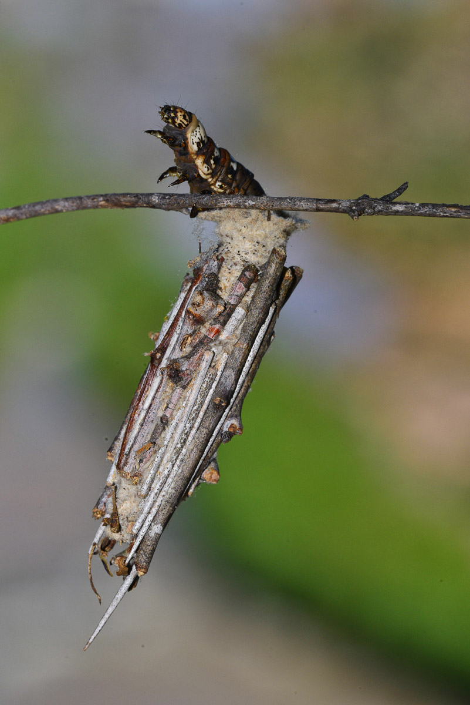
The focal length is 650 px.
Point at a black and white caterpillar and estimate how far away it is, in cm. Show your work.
Pixel: (202, 157)
Edges: (159, 113), (261, 195)
Size in pixels = √((261 - 159)² + (195 - 113)²) = 131 px
True size ≈ 1.5 cm
Distance from the camera = focal length × true size / size in pixels = 650 × 1.5 / 131 = 7.4 cm
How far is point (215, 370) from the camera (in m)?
0.078
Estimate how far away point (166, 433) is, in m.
0.078
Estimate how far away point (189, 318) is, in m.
0.079
